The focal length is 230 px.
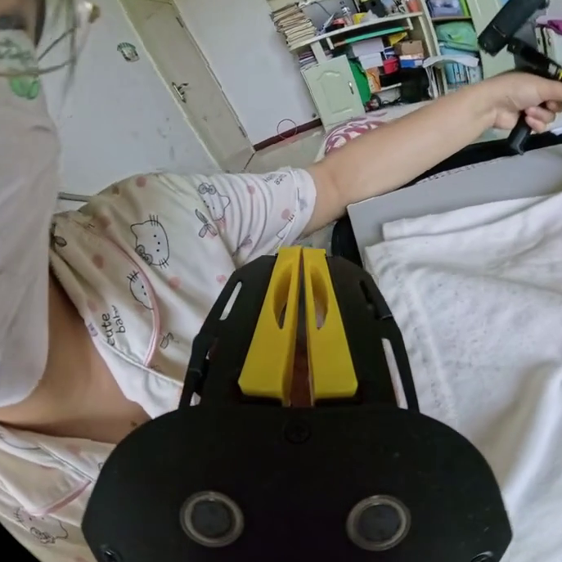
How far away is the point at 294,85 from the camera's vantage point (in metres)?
2.527

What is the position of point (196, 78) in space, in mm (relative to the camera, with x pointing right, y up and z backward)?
(-1126, 2453, -2100)

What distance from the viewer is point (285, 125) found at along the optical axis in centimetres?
302.9

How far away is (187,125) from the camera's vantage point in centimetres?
193.3

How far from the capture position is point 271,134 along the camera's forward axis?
10.392 ft

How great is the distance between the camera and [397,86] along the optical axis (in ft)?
6.814

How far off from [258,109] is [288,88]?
0.543 m

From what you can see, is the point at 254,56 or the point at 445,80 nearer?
the point at 445,80

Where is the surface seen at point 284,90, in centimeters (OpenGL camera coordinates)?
(-0.7, 267.9, -259.9)

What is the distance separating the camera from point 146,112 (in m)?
1.436

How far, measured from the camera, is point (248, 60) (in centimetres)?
227.9

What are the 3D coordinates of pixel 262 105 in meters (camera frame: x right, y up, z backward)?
(-0.331, 2.560, -2.821)

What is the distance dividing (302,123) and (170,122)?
2.062 meters

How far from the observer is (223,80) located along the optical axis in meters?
2.532

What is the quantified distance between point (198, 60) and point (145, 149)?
6.678ft

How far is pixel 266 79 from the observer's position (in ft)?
8.189

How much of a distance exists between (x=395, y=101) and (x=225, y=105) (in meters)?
2.440

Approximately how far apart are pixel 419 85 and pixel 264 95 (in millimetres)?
2129

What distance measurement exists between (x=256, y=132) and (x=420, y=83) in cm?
245.8

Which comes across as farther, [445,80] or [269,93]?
[269,93]
